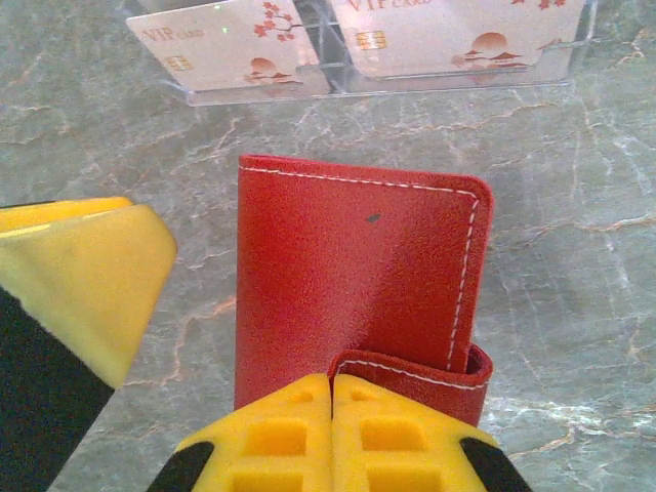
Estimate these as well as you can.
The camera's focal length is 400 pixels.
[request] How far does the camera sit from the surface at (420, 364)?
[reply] Estimated at 91 millimeters.
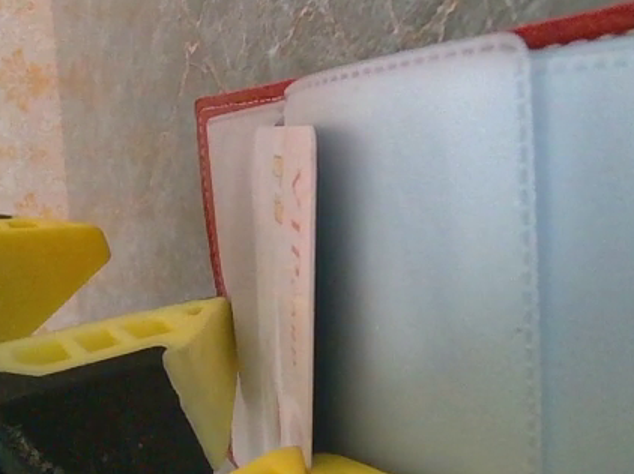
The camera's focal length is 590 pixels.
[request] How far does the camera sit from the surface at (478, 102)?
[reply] Estimated at 63 millimeters.
